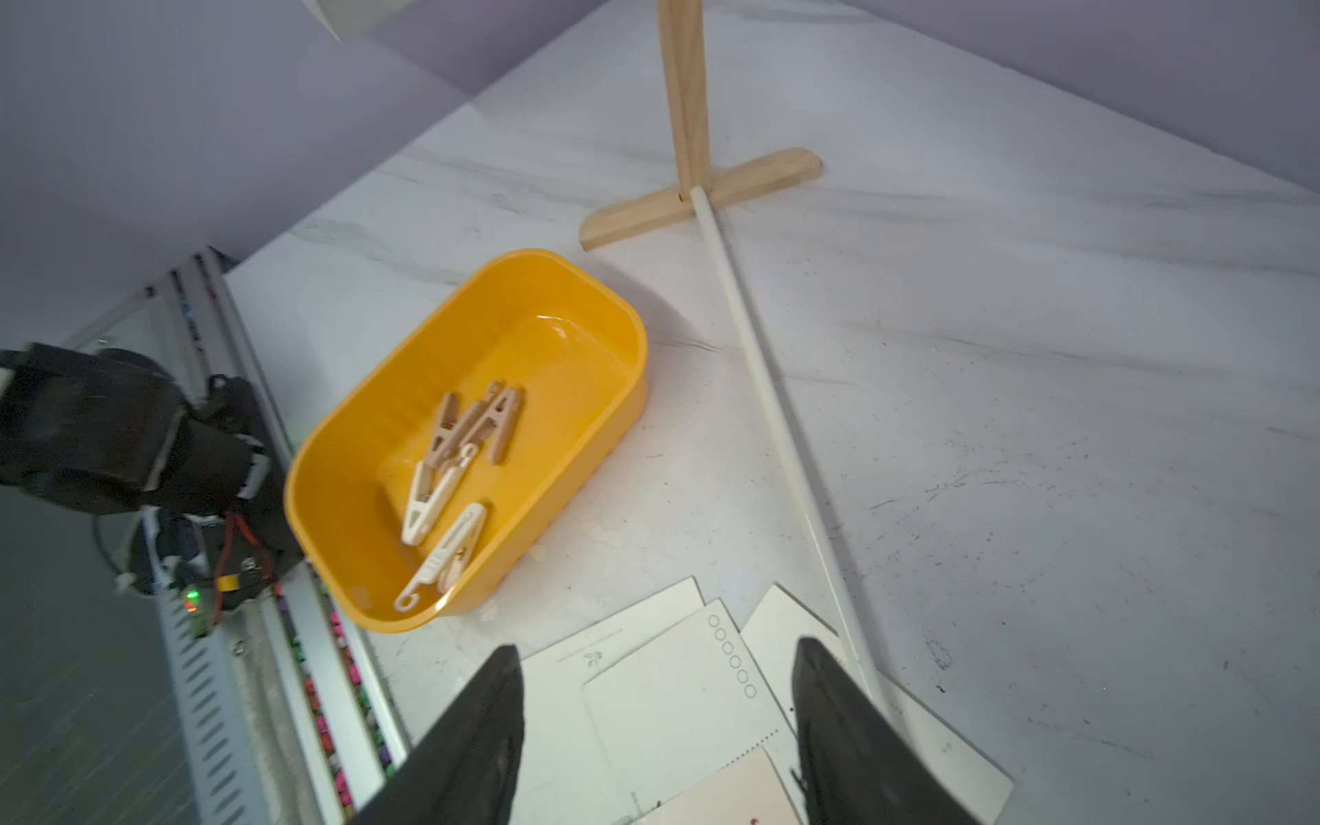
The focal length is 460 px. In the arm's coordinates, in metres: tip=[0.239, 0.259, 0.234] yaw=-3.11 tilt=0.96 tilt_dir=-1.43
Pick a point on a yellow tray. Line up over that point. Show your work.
Yellow tray: pixel (572, 337)
Going straight down, the gripper lands at: (708, 666)
Error right in the picture ≈ -0.104 m
Error up in the picture ≈ 0.227 m
Picture right, in the arm's axes = (cos(yaw), sin(yaw)) = (cos(-3.11), sin(-3.11)) = (-1.000, -0.032)
Picture up, in the arm's axes = (-sin(yaw), cos(yaw)) = (0.032, -1.000)
Move = error right × picture right + error up × picture up = -0.104 × (-1.000, -0.032) + 0.227 × (0.032, -1.000) = (0.111, -0.224) m
New position = tip + move = (0.239, 0.259) + (0.111, -0.224) = (0.350, 0.035) m
Length of the move = √(0.111² + (-0.224)²) = 0.250 m
Lined up before the move (within 0.02 m)? 0.250 ≥ 0.02, so no
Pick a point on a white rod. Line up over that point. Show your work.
White rod: pixel (771, 413)
Going straight down, the gripper lands at: (708, 666)
Error right in the picture ≈ 0.052 m
Error up in the picture ≈ 0.149 m
Picture right, in the arm's axes = (cos(yaw), sin(yaw)) = (cos(-3.11), sin(-3.11)) = (-1.000, -0.032)
Picture up, in the arm's axes = (-sin(yaw), cos(yaw)) = (0.032, -1.000)
Move = error right × picture right + error up × picture up = 0.052 × (-1.000, -0.032) + 0.149 × (0.032, -1.000) = (-0.047, -0.151) m
New position = tip + move = (0.239, 0.259) + (-0.047, -0.151) = (0.192, 0.108) m
Length of the move = √((-0.047)² + (-0.151)²) = 0.158 m
Lined up before the move (within 0.02 m)? 0.158 ≥ 0.02, so no
